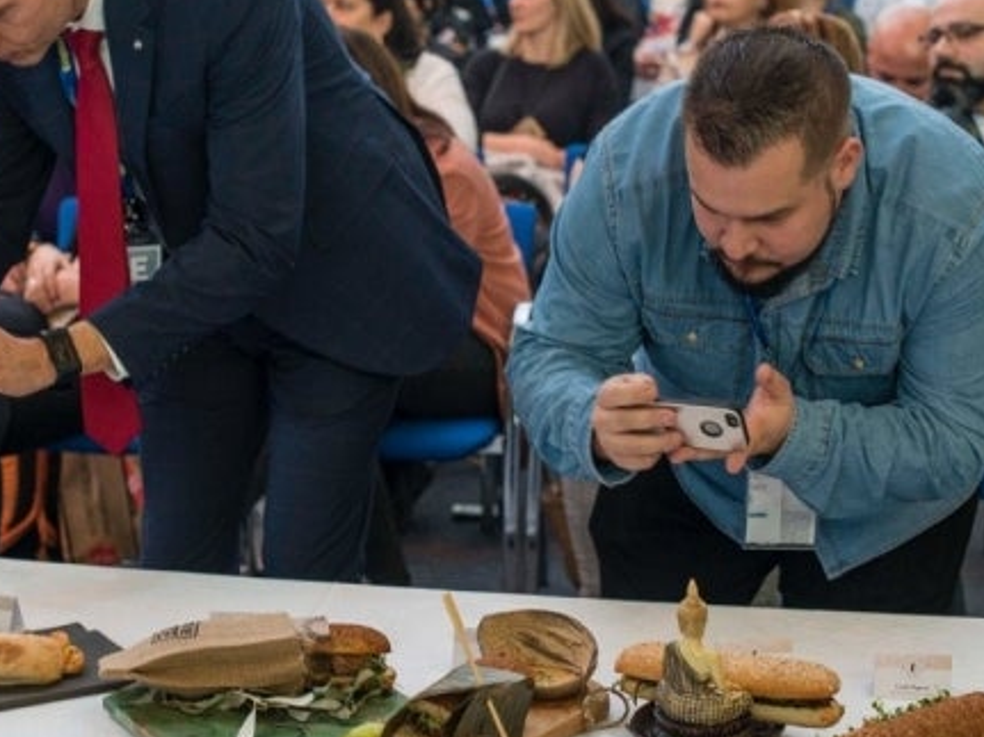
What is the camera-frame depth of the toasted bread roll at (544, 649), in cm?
190.1
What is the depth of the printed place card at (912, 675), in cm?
188.6
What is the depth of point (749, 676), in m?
1.783
